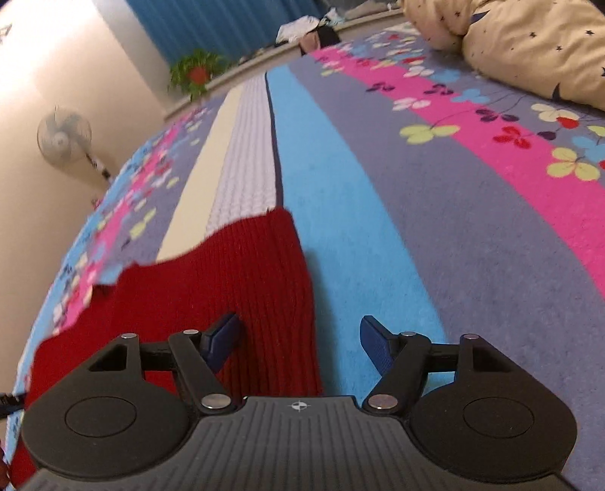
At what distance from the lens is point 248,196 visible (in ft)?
1.225

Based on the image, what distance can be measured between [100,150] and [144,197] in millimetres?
1609

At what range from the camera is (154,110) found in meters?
1.598

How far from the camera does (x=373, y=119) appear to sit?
1.285 ft

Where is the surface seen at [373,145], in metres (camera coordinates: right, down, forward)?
(0.095, -0.138, 0.336)

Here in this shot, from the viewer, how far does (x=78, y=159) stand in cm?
147.6

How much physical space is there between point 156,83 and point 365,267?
7.074 ft

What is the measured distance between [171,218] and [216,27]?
2251 mm

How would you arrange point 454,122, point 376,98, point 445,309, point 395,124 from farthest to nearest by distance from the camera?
point 376,98 > point 395,124 > point 454,122 > point 445,309

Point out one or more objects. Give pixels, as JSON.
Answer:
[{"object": "fan", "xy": [64, 138]}, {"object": "cream star-print quilt", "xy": [529, 41]}]

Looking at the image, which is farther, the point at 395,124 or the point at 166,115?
the point at 166,115

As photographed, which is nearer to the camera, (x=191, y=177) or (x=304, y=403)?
(x=304, y=403)

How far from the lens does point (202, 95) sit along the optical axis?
5.215ft

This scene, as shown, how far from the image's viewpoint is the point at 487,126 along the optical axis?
10.94 inches

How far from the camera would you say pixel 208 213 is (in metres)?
0.393

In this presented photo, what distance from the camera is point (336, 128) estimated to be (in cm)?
41.3

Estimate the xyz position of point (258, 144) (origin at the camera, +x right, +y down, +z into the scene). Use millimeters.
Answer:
(-76, -203, 497)
